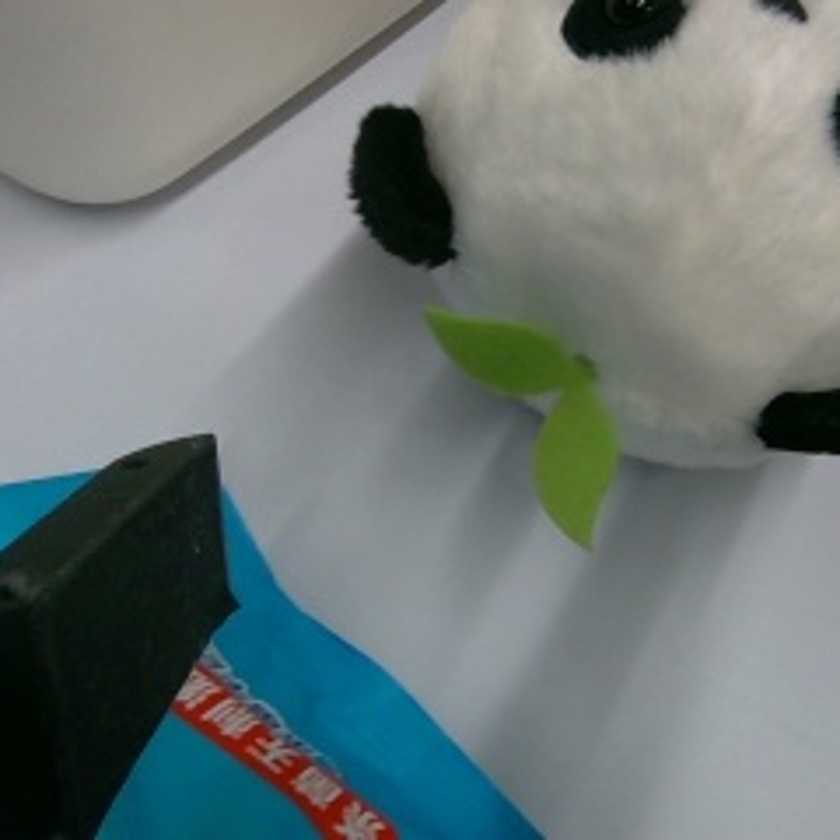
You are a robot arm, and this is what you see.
[request] Compared with 3 centimeters, is the green leaf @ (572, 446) narrower? Return a boolean.
[reply] true
[request] Which horizontal direction does the plush take toward the green leaf in this image, right or left?
[reply] left
[request] Hey, how would you shift the green leaf @ (572, 446) so it ends up where the blue packet @ (299, 750) is? Use the camera's left/right, up/down and forward/back.
[reply] 4.6 centimeters to the left / 4.7 centimeters down / 3.3 centimeters back
[request] Relative to the plush, is the blue packet up or down in the image?
[reply] down
